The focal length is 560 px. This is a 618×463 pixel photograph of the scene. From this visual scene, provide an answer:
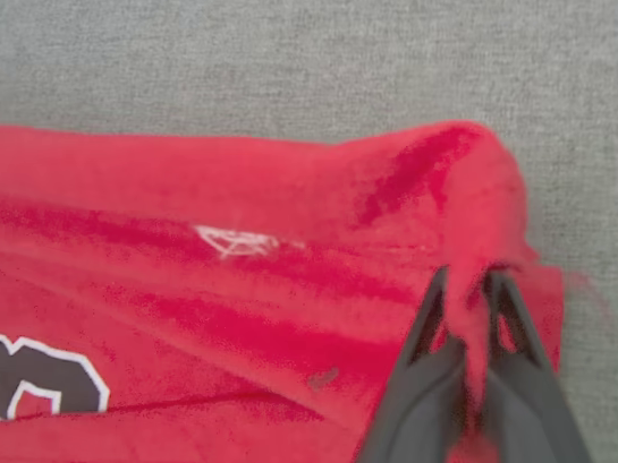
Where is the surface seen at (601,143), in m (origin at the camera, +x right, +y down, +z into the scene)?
(0.081, -0.026, 0.142)

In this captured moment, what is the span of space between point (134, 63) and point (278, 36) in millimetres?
59

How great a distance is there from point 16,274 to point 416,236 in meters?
0.154

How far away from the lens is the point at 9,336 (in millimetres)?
223

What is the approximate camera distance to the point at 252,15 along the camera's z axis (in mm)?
211

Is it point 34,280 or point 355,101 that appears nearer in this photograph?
point 355,101

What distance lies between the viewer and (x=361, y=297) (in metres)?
0.156

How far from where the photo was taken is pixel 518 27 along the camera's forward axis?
0.163 meters

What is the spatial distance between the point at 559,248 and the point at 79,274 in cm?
15.8

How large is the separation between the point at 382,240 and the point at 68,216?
11.5cm

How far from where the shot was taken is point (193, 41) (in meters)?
0.220

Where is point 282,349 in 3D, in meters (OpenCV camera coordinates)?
(-0.007, 0.035, 0.170)

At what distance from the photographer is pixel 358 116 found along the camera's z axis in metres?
0.180

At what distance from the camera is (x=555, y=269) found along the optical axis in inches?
5.51

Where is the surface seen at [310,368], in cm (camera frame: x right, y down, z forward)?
(0.1, 3.9, 16.4)

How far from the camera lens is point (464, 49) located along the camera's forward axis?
0.169m

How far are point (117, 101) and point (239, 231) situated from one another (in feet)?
0.279

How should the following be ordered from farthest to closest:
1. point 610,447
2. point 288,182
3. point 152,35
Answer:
point 152,35 → point 288,182 → point 610,447

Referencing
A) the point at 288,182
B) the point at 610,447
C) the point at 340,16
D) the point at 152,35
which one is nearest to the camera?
the point at 610,447

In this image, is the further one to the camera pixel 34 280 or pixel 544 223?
pixel 34 280

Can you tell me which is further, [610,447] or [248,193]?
[248,193]

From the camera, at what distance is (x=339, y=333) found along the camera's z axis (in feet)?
0.527

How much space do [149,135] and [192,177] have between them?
0.044 m
